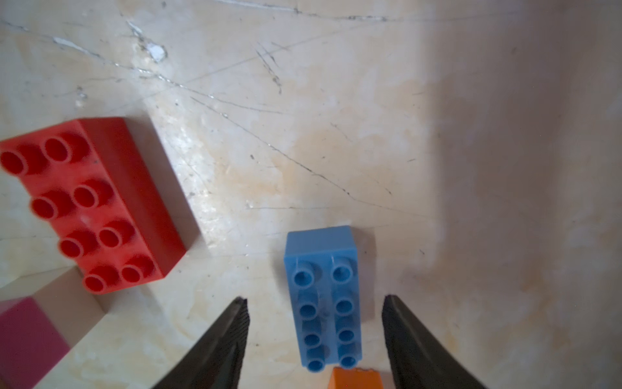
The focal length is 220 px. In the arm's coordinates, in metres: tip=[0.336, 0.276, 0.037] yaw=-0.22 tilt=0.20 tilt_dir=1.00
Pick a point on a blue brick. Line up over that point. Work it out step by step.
Blue brick: at (321, 296)
Where the gripper would land: (314, 310)
Error right in the image ≈ 0.003 m
Error up in the image ≈ 0.004 m
Image right, in the arm's axes = (cos(yaw), sin(yaw)) = (cos(-0.22), sin(-0.22)) = (0.976, -0.218)
Image up, in the arm's axes = (-sin(yaw), cos(yaw)) = (0.218, 0.976)
Move = error right × image right + error up × image up = 0.003 × (0.976, -0.218) + 0.004 × (0.218, 0.976) = (0.004, 0.003) m
New position = tip + move = (0.336, 0.276) + (0.004, 0.003) = (0.340, 0.279) m
Length of the move = √(0.004² + 0.003²) = 0.005 m
Lined up to begin with (within 0.02 m)? 0.005 < 0.02, so yes
